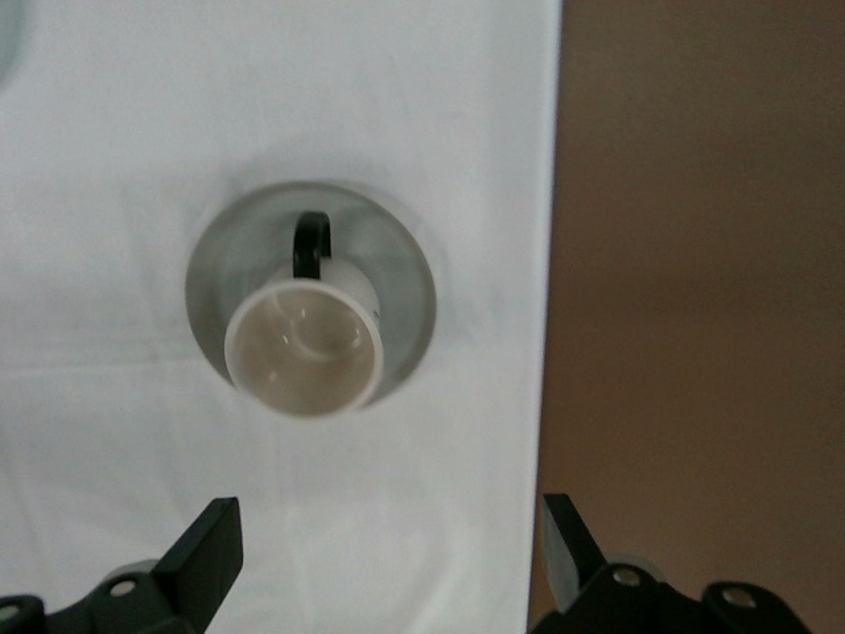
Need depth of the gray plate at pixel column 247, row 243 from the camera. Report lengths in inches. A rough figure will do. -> 14 inches
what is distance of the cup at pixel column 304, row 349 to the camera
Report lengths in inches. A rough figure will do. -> 16 inches
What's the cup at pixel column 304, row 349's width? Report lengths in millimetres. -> 87 millimetres
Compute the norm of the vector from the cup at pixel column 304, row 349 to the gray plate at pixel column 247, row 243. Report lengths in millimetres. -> 93 millimetres
